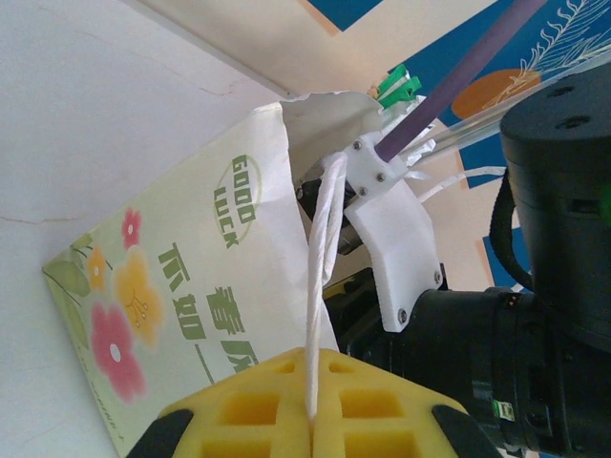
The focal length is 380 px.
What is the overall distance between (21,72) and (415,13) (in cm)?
49.7

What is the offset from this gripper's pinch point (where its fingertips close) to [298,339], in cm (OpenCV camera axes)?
(-0.4, 0.2, 3.0)

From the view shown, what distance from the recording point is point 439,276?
183 millimetres

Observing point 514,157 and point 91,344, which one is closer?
point 514,157

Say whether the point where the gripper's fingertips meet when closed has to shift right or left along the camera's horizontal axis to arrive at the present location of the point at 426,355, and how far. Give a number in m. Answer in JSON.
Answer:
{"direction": "right", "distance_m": 0.044}

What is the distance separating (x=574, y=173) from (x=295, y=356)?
7.2cm

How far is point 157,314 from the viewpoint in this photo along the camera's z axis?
173 mm

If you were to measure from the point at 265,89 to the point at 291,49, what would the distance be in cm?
7.3

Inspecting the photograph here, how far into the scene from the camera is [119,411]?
0.246 meters

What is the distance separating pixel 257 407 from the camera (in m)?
0.072

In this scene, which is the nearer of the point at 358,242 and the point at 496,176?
the point at 358,242

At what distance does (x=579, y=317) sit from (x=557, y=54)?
2.410 feet

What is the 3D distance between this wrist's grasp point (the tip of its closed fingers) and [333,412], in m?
0.031

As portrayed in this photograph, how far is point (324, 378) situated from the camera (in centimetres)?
7.5

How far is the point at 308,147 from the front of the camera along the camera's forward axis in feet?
0.586

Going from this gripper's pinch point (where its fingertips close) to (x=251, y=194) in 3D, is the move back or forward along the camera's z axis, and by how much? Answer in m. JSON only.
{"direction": "forward", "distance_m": 0.029}

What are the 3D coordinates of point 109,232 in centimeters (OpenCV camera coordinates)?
(-10.0, 0.2, 18.9)

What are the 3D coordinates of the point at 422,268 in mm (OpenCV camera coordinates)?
(52, 18, 169)

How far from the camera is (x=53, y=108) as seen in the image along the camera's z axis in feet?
1.128

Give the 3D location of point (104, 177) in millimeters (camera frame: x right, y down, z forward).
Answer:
(-195, -49, 360)

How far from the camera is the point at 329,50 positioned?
593mm

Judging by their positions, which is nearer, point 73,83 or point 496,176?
point 73,83

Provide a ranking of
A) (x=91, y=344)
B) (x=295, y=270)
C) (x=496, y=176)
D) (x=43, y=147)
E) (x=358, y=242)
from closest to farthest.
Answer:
1. (x=295, y=270)
2. (x=358, y=242)
3. (x=91, y=344)
4. (x=43, y=147)
5. (x=496, y=176)

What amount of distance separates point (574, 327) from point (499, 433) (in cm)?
5.1

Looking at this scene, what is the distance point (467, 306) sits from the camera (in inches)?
5.69

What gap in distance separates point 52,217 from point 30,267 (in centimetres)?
4.7

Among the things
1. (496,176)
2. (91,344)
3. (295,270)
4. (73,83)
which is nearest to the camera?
(295,270)
